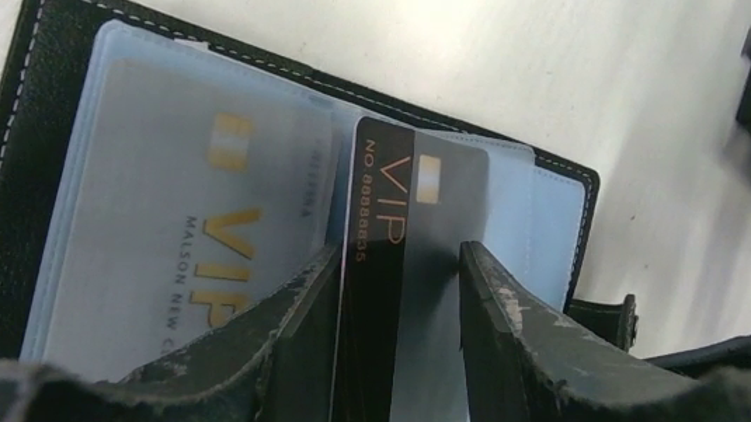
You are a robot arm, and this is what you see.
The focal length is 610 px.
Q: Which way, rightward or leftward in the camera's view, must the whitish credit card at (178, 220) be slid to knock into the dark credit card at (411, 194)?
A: rightward
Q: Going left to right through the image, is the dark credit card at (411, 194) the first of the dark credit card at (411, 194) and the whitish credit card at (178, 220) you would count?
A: no
